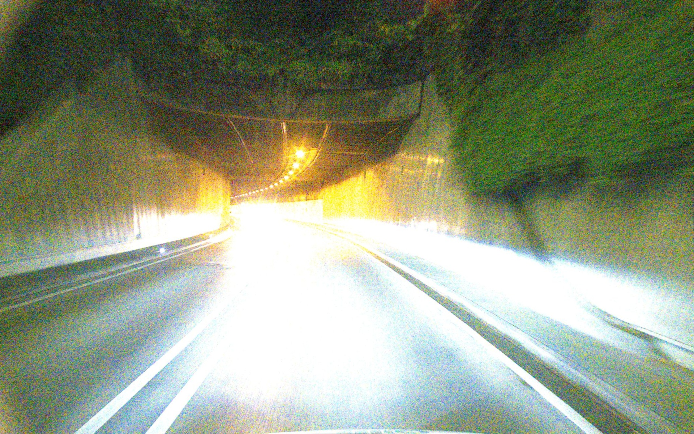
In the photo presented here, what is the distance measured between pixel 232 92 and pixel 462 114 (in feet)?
41.9

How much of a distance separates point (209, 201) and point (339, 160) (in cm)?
879

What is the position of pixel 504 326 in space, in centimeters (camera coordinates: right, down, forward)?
(199, 141, 767)

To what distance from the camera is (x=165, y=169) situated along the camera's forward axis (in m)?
23.2

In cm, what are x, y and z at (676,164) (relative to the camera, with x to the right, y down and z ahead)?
(287, -42, 518)

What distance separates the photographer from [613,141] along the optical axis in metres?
5.89

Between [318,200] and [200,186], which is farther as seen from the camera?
[318,200]

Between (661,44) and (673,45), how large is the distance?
29 cm

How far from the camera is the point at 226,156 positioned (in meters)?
37.2

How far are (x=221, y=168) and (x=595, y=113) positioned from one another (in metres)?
38.4

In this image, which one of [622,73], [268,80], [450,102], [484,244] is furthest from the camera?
[268,80]

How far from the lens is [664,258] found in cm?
589

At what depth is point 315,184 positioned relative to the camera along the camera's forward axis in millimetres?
67902

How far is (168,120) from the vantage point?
2340 centimetres

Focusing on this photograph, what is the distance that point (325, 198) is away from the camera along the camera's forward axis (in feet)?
193

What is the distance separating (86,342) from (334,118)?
17129mm

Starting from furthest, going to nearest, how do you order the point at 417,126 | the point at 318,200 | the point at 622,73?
the point at 318,200
the point at 417,126
the point at 622,73

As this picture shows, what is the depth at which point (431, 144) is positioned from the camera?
59.4 feet

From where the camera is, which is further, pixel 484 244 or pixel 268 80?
pixel 268 80

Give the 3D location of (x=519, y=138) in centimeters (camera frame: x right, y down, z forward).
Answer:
(250, -107, 873)

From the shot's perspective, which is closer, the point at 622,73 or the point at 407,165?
the point at 622,73

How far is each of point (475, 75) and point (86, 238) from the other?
10475 millimetres

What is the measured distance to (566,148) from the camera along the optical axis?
7160mm
